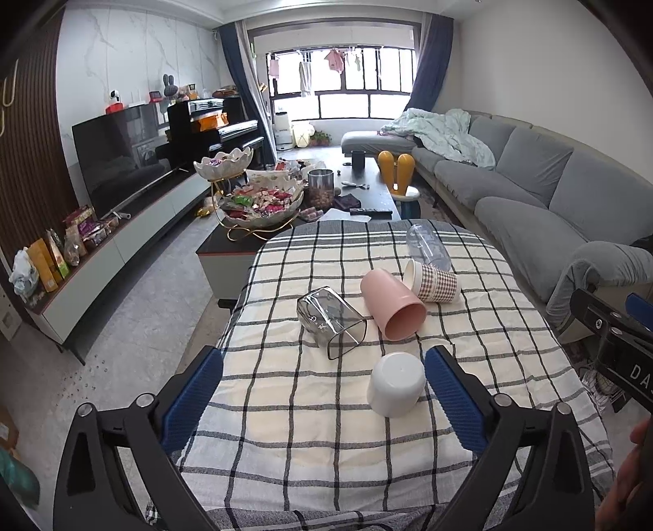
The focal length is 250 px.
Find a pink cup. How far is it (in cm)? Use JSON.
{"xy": [395, 309], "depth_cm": 32.1}
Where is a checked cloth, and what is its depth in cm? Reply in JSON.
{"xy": [289, 447], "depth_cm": 24.2}
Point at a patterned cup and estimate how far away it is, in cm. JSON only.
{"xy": [434, 284], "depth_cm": 37.6}
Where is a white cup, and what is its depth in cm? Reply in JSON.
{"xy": [398, 380], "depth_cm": 23.9}
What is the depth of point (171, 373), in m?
0.835
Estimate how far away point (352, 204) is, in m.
0.931
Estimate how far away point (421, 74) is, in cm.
225.2
